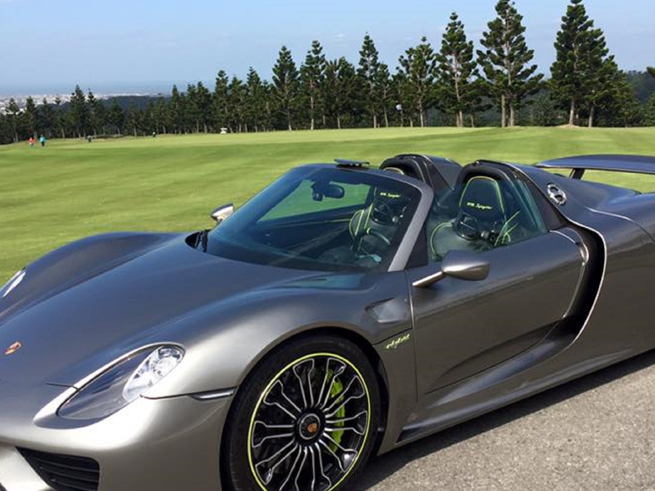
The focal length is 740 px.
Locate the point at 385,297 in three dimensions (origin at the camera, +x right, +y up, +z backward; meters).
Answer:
(0.26, -0.23, -3.30)

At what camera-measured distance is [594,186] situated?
4.77m

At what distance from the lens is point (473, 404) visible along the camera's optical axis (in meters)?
3.61

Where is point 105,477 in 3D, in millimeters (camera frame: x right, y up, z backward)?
(-782, -818, -2610)

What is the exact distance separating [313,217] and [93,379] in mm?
1773

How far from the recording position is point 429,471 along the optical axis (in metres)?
3.46

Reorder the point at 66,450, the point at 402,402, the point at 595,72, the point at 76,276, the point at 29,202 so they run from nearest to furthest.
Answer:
the point at 66,450 < the point at 402,402 < the point at 76,276 < the point at 29,202 < the point at 595,72

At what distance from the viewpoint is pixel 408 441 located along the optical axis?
3363 millimetres

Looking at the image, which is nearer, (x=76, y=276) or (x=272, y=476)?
(x=272, y=476)

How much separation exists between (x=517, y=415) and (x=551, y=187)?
133cm

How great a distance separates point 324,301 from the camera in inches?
122

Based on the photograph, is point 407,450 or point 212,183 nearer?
point 407,450

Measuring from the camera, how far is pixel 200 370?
2.76 m

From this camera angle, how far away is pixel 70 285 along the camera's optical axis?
3826 mm

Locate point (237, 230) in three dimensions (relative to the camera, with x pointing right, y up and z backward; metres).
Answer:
(-0.50, 0.08, -4.16)

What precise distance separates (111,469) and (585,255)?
9.08 feet

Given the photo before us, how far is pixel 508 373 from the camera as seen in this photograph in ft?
12.4

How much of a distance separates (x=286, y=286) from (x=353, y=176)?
3.97 feet

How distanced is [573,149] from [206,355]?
2462cm

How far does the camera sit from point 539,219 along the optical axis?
4204 mm

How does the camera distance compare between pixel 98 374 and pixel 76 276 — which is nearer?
pixel 98 374

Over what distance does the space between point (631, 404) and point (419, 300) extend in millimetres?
1593

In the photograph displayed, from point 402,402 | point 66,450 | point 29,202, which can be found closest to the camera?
point 66,450
